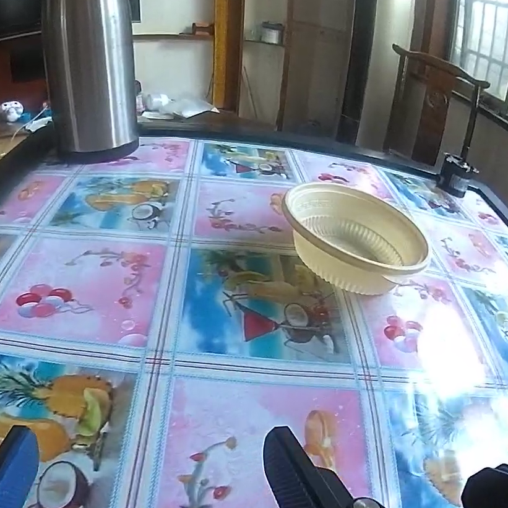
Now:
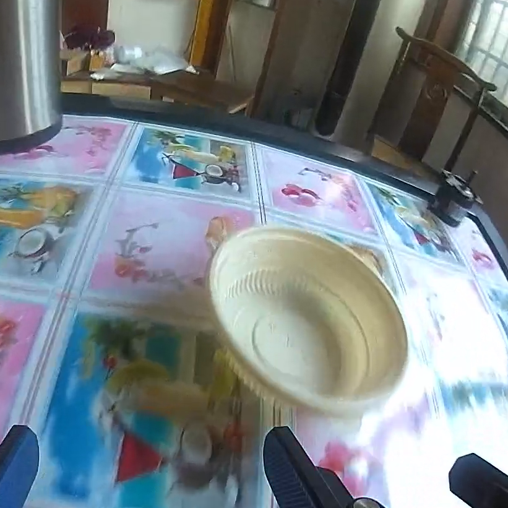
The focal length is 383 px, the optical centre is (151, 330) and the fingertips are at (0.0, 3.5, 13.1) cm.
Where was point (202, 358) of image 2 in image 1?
[286, 269]
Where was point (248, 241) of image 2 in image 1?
[304, 193]
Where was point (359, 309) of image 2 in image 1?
[390, 236]
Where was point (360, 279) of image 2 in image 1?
[386, 216]
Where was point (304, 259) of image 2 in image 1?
[346, 207]
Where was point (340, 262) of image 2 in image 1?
[372, 205]
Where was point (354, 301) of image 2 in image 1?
[386, 232]
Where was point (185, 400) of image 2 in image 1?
[282, 291]
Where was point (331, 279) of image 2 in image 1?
[367, 220]
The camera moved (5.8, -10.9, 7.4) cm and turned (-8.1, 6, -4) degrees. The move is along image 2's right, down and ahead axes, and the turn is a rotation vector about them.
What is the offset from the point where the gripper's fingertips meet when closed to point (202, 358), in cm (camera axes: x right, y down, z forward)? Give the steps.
Match in image 1: (286, 269)
Lens distortion: small
With the camera's turn undone = (286, 269) rotated by (8.1, -6, 4) degrees = (252, 223)
Parallax in y = 223 - 358 = -135 px
Pixels from centre = 223 - 330 = -107 px
Depth = (focal length * move down - pixels from centre * move ahead) / parallax = (383 * (-10.9) - (-107) * 7.4) / (-135) = (-4174.7 - (-791.8)) / (-135) = -3382.9 / (-135) = 25.1 cm
Right of the camera = (x - centre x) * depth / focal length = (202 - 151) * 25.1 / 383 = 3.3 cm
Down from the camera = (y - centre y) * depth / focal length = (358 - 330) * 25.1 / 383 = 1.8 cm
Offset = (right, down, depth) - fingertips = (3.3, 1.8, 25.1) - (0.0, 3.5, 13.1) = (3.3, -1.7, 12.0) cm
If I closed now, would that point be between the fingertips? no
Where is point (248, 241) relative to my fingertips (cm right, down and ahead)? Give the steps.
Match in image 1: (304, 193)
Lens distortion: too large to triangulate
Depth: about 24.6 cm
Right of the camera: about 6.5 cm
Down from the camera: about -6.0 cm
Offset = (right, down, depth) - fingertips = (6.5, -6.0, 24.6) - (0.0, 3.5, 13.1) = (6.5, -9.5, 11.5) cm
If I closed now, would that point be between the fingertips? no
